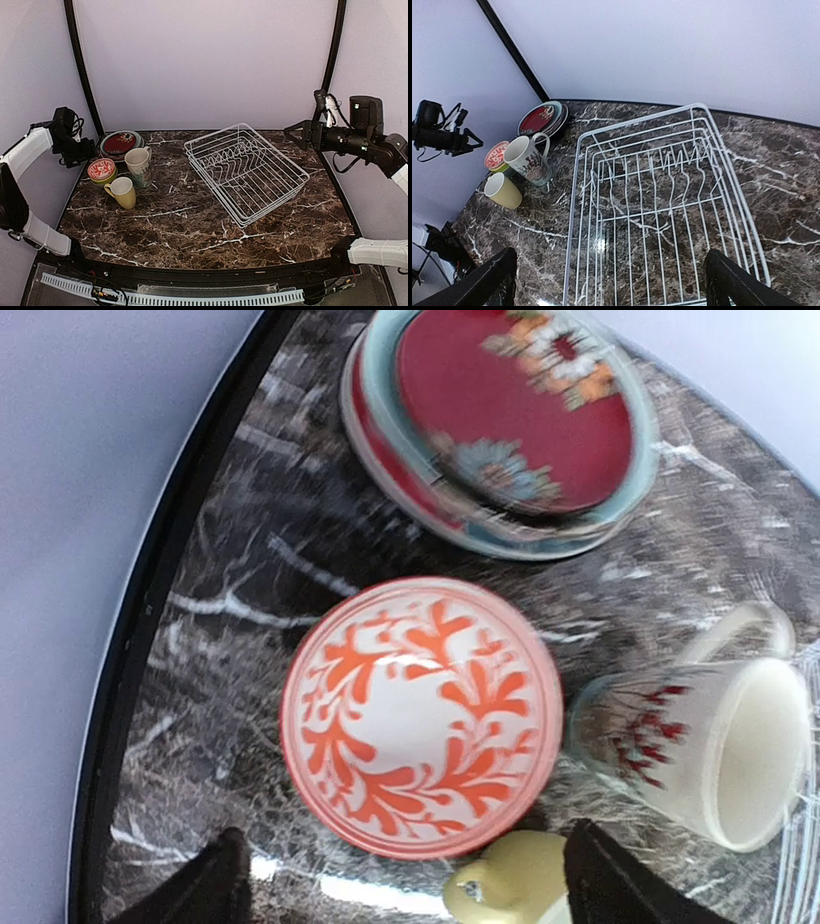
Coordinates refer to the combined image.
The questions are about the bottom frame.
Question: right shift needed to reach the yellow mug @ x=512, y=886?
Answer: yes

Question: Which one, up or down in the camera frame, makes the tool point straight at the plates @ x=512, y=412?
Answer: Up.

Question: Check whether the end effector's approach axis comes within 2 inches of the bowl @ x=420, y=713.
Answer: yes

